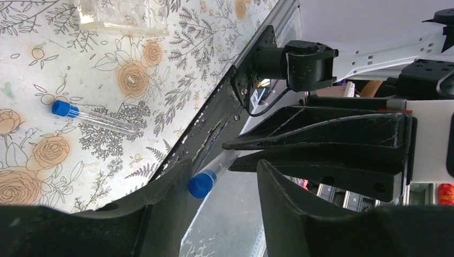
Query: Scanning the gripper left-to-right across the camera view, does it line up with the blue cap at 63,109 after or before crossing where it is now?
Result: Before
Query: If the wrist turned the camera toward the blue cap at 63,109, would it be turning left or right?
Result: Left
